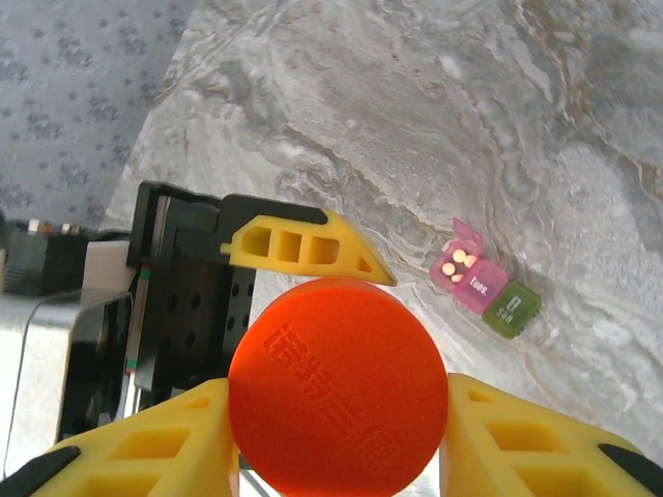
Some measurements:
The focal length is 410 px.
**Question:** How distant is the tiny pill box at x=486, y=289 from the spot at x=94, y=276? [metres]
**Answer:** 0.28 metres

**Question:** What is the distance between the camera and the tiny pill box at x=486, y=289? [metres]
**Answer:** 0.33 metres

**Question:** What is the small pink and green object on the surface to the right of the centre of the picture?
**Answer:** It is a pill organiser with compartments labelled for days of the week.

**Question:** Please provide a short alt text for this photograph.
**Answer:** A robotic gripper with yellow fingers works above a marble-patterned surface on which small coloured compartments lie.

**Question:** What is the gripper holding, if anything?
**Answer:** A round orange-red object with embossed characters

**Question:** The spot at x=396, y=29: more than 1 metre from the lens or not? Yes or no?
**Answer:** no

